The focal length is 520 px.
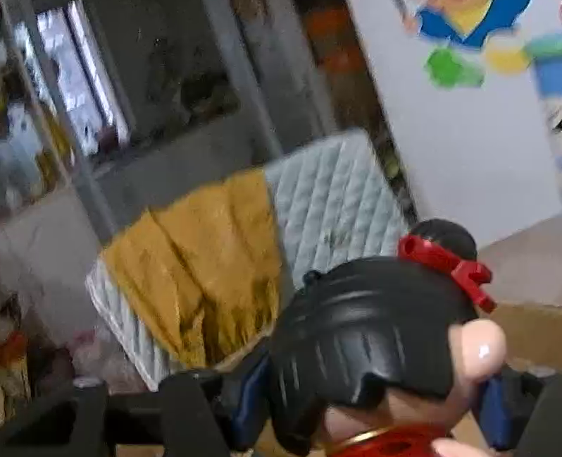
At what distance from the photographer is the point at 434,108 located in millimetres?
633

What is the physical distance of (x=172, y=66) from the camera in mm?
2813

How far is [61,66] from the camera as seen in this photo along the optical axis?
239.9cm

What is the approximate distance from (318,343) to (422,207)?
66.0 centimetres

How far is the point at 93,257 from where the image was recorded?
2115mm

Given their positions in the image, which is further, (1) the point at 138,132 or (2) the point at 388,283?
(1) the point at 138,132

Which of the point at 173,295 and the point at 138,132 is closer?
the point at 173,295

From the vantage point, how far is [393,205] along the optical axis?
2.114ft

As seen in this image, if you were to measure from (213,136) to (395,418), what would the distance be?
9.987 ft

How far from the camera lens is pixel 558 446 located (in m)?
0.062

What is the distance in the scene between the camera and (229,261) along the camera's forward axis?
55.2 cm

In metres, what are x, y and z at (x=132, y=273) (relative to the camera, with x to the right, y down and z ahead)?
(-0.160, 0.047, 0.547)

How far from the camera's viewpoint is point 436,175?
684 mm

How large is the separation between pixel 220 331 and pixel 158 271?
0.091m

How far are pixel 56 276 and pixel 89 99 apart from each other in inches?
38.08

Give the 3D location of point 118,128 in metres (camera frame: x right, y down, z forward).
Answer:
(-0.883, -0.523, 2.700)

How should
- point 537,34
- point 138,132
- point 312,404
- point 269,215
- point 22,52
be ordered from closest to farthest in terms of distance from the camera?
point 312,404 → point 537,34 → point 269,215 → point 22,52 → point 138,132

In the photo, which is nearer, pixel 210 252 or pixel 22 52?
pixel 210 252

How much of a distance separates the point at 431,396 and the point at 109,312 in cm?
49.9

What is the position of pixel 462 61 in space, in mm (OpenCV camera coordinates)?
(206, -196, 564)

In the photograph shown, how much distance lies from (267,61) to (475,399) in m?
2.851

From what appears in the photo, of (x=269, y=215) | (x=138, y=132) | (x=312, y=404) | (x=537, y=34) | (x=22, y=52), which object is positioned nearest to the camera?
(x=312, y=404)

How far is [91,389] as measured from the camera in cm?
8.7
